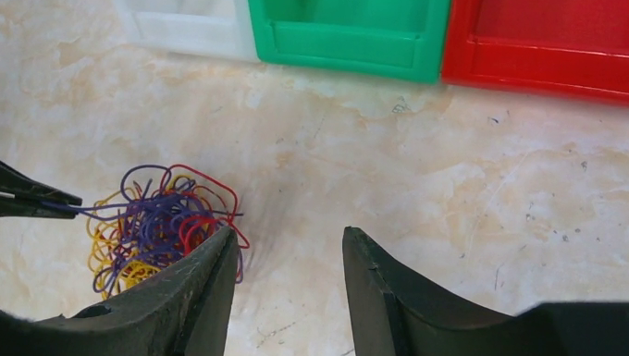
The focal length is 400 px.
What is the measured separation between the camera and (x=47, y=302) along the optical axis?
1.087 ft

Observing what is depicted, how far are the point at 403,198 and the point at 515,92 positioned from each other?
87mm

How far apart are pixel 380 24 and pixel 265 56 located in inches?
3.33

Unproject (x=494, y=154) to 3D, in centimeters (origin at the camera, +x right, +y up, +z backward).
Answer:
(10.8, 1.4, -24.3)

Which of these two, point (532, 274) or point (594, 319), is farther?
point (532, 274)

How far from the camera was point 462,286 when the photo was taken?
0.772 feet

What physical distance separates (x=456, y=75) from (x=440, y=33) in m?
0.026

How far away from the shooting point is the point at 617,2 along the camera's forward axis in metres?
0.237

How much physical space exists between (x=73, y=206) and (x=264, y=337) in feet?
0.479

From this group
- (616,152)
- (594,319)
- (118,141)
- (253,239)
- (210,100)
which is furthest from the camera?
(118,141)

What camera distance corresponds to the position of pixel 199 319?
0.091m

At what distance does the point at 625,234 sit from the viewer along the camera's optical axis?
216mm

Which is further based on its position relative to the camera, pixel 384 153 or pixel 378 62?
pixel 384 153

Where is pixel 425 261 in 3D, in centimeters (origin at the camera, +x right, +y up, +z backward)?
(6.7, -5.0, -24.4)

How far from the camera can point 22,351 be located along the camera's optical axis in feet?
0.123

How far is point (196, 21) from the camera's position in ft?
0.913

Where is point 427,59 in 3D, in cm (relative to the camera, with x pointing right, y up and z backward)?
(6.4, 6.7, -22.6)

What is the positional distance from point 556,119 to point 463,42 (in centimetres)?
7.6

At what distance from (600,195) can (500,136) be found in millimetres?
61

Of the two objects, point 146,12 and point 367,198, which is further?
point 146,12

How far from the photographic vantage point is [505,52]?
209mm

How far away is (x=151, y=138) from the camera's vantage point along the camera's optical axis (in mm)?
329

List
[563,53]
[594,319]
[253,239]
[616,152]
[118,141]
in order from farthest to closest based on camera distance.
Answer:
[118,141] → [253,239] → [616,152] → [563,53] → [594,319]
